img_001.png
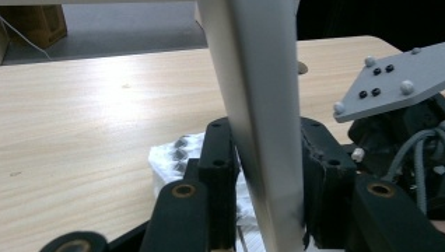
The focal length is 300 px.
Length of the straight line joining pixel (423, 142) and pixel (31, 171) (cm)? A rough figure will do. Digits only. 31
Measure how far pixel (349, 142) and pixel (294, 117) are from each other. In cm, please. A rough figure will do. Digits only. 32
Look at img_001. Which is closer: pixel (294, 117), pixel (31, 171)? pixel (294, 117)
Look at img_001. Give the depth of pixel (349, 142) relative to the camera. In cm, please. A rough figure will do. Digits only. 35
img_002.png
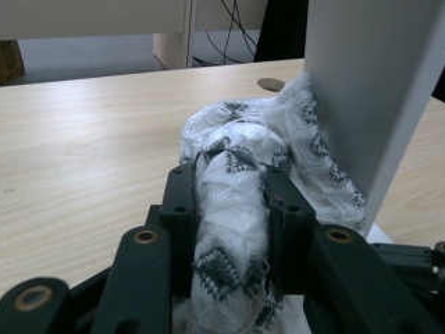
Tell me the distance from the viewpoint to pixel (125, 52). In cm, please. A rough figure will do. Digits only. 211
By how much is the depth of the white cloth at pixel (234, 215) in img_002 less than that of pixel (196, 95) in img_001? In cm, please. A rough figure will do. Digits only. 31
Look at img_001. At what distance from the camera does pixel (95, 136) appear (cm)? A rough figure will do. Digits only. 32
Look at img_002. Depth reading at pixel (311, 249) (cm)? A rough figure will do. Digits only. 7
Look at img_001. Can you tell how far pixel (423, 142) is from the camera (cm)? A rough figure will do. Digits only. 13
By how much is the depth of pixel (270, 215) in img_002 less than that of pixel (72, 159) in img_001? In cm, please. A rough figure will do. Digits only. 21
